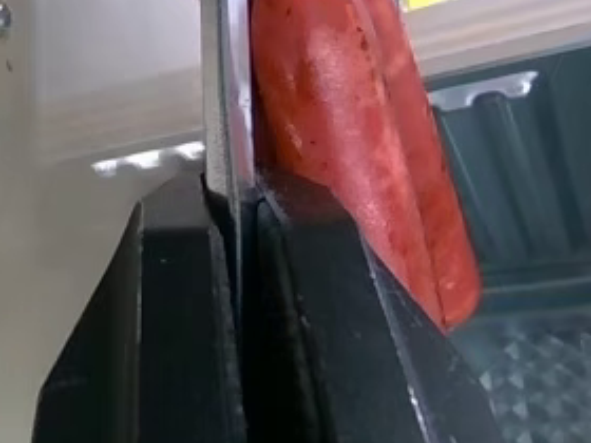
[request] Measure how far point 463,87 and the sausage at 351,104 are from each other.
[reply] Roughly 6.8 in.
[request] What's the distance to the sausage at 351,104 from the camera position?
[reply] It's roughly 4.3 in from the lens.
[request] How far does point 49,391 lie from the point of view of this shot?
[reply] Somewhere near 2.6 in.
[request] Pick the farther one: point 497,74 or point 321,159.
[reply] Point 497,74 is further.
[request] Does point 323,268 appear closer to the camera than point 463,87 in this picture?
[reply] yes
